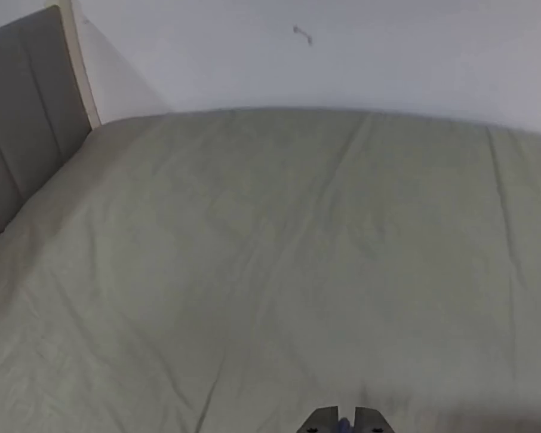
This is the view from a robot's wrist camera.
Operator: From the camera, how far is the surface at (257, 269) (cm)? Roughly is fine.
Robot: approx. 39 cm
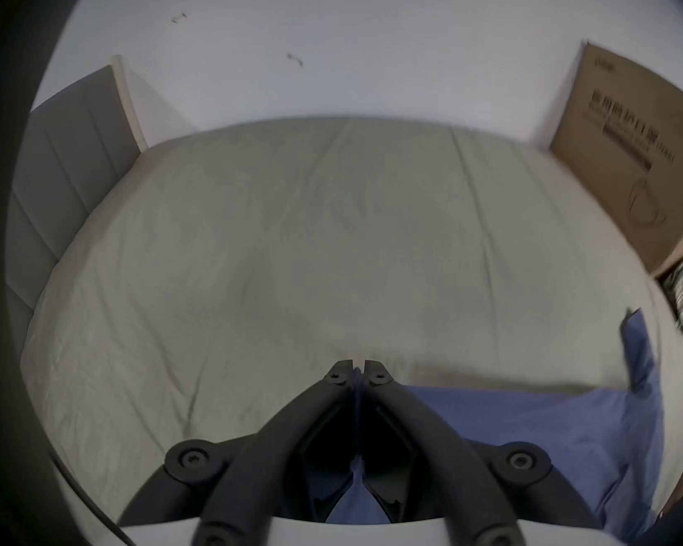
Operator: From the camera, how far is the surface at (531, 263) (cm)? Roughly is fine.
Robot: approx. 26 cm
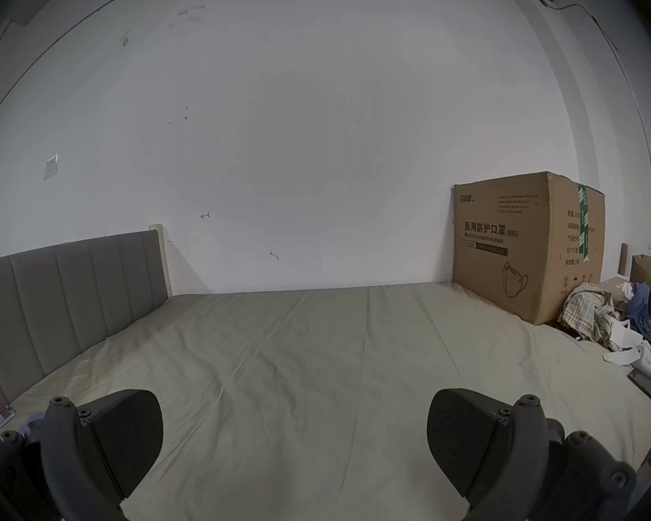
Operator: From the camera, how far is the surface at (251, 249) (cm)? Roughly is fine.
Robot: approx. 111 cm
